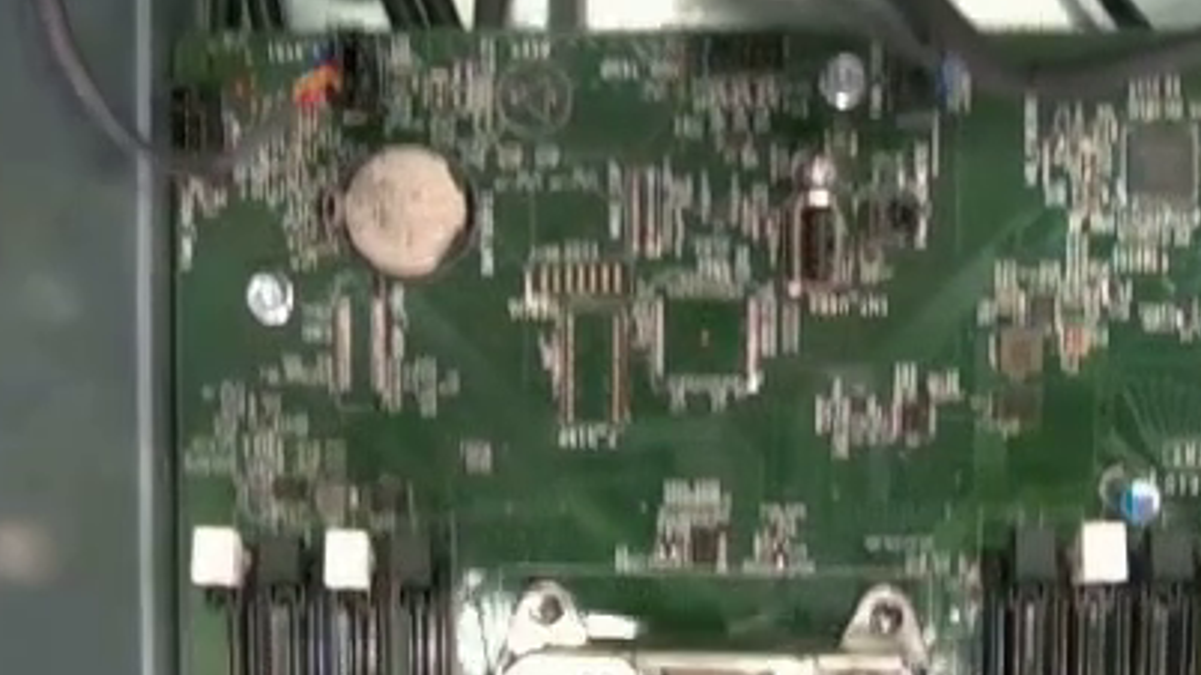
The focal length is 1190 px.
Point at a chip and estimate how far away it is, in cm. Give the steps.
Pixel: (1157, 141)
Opposite edges: (1162, 123), (1162, 201)
Apparent size = 201 - 123 = 78 px
True size ≈ 1.3 cm
Depth = focal length * true size / apparent size = 1190 * 1.3 / 78 = 19.8 cm
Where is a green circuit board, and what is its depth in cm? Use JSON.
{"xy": [727, 336], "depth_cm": 19.5}
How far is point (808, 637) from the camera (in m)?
0.195
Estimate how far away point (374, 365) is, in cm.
19.7
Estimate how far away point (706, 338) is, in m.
0.195
